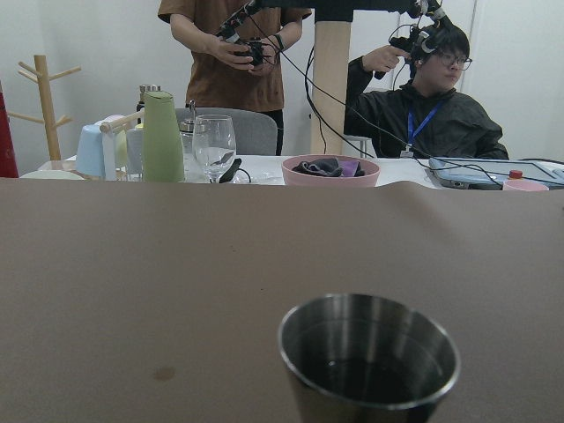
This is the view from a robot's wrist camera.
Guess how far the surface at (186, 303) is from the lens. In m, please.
I'd say 0.332 meters.
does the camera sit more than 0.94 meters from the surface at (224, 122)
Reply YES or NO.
NO.
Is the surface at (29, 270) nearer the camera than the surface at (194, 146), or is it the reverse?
Looks like the surface at (29, 270).
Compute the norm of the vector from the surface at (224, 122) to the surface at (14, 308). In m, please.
About 0.454 meters, straight-line.
